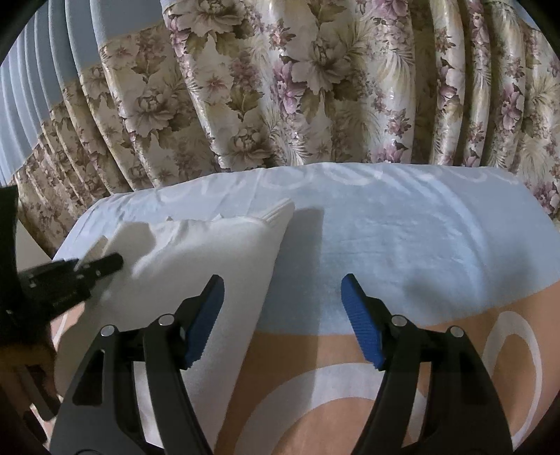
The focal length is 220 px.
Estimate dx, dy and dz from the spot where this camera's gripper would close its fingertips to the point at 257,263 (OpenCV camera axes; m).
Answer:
(-0.020, -0.004, 0.044)

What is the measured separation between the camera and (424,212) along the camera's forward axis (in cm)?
21.0

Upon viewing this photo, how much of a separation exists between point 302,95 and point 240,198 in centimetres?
23.7

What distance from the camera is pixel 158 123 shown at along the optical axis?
47.9 centimetres

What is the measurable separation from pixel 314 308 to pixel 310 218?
10.7cm

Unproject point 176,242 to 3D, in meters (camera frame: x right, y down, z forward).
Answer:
(-0.108, 0.019, 0.207)

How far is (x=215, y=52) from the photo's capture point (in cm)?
36.4

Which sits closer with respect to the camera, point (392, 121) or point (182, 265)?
point (182, 265)

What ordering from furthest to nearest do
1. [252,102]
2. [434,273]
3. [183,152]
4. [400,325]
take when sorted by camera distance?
[183,152] → [252,102] → [434,273] → [400,325]

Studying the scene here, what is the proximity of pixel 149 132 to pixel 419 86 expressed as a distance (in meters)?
0.671

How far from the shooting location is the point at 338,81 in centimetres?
40.0

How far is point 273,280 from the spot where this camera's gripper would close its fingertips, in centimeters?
7.0

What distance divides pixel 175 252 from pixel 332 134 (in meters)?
0.430

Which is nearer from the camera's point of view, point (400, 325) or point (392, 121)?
point (400, 325)

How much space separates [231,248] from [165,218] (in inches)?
7.27

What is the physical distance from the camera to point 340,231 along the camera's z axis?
0.727 feet

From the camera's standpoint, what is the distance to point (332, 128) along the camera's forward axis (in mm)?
461

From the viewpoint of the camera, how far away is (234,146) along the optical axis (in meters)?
0.535

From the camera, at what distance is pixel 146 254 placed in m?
0.200

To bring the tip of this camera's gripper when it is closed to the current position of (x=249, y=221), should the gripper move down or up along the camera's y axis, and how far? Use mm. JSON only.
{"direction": "up", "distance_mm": 39}

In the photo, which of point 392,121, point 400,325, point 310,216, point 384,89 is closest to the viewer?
point 400,325

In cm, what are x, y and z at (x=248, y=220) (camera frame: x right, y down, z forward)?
(-3.0, -0.3, 20.2)

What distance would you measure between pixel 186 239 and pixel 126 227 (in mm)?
89

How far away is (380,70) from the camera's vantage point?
31.0 centimetres

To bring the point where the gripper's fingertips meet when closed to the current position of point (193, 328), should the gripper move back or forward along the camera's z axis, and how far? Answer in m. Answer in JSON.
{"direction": "back", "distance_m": 0.057}

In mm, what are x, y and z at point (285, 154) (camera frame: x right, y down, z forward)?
(14, -182, 550)

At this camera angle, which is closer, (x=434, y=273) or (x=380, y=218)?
(x=434, y=273)
